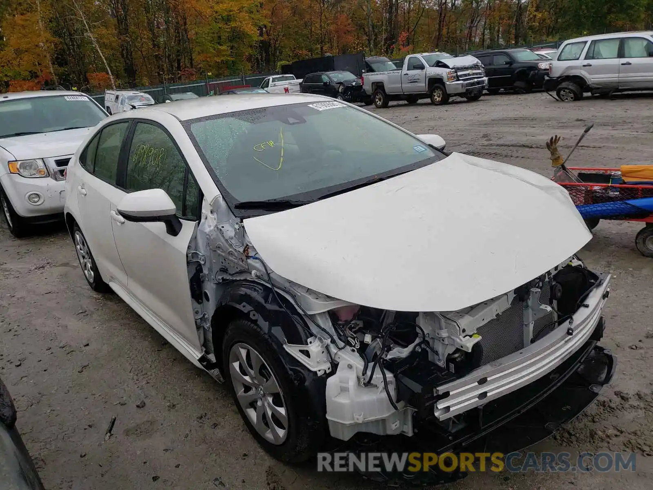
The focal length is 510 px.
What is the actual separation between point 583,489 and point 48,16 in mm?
43557

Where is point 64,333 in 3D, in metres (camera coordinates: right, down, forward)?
(-2.23, 0.75, 4.35)

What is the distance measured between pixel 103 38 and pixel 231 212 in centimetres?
4258

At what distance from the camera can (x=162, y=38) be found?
43.0m

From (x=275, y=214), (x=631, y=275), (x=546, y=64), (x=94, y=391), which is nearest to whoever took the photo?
(x=275, y=214)

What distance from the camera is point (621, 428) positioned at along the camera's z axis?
2.73 m

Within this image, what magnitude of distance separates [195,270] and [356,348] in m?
1.14

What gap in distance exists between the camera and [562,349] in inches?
93.3

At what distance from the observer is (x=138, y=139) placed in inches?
144

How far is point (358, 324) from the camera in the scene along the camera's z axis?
92.3 inches

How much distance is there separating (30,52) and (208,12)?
44.2ft

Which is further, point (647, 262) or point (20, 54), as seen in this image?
point (20, 54)

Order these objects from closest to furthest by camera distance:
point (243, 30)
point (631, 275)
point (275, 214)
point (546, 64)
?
point (275, 214), point (631, 275), point (546, 64), point (243, 30)

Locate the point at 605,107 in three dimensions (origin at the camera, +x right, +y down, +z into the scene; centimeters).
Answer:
(738, -364, 1355)

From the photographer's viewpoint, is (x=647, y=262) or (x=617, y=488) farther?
(x=647, y=262)

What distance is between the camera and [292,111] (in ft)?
11.9

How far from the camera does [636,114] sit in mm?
12078

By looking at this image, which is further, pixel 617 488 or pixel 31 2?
pixel 31 2

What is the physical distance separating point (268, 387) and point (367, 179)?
1.38 m

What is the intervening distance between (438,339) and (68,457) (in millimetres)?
2247

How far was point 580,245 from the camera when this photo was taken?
2.58m

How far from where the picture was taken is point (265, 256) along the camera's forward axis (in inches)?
95.7

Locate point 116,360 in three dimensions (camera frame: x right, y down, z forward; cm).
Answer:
(-159, 87, 388)
